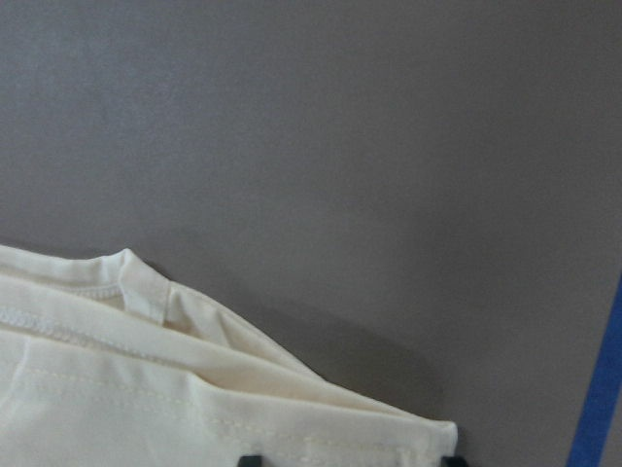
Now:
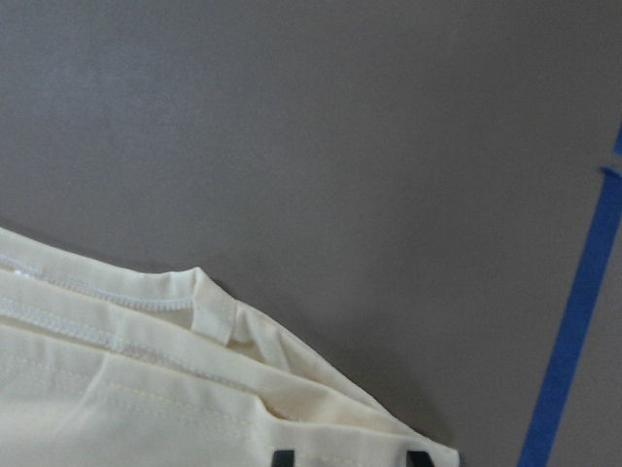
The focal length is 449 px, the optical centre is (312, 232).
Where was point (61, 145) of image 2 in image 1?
[48, 121]
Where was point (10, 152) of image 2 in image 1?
out of view
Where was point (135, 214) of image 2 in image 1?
[132, 195]
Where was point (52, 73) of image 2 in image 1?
[37, 42]
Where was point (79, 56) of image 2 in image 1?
[65, 23]
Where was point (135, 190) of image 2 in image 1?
[131, 169]
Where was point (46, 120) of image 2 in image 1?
[31, 94]
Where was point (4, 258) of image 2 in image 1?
out of view
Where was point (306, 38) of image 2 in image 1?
out of view
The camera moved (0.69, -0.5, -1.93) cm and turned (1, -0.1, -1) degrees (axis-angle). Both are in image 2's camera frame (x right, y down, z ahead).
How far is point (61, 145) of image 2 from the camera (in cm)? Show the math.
In image 1: (48, 121)
Lens distortion: small
Corrected for the turn = (48, 121) rotated by (-1, 0.1, 1) degrees = (52, 125)
Disparity in y = 125 - 145 = -20 px
Pixels from centre = 125 - 232 = -107 px
Depth = (focal length × move down - pixels from centre × move ahead) / disparity = (449 × (-0.5) - (-107) × (-1.93)) / (-20) = (-224.5 - 206.51) / (-20) = -431.01 / (-20) = 21.6 cm
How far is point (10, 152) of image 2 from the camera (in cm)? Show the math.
In image 1: out of view, so can't triangulate
Depth ≈ 21.5 cm
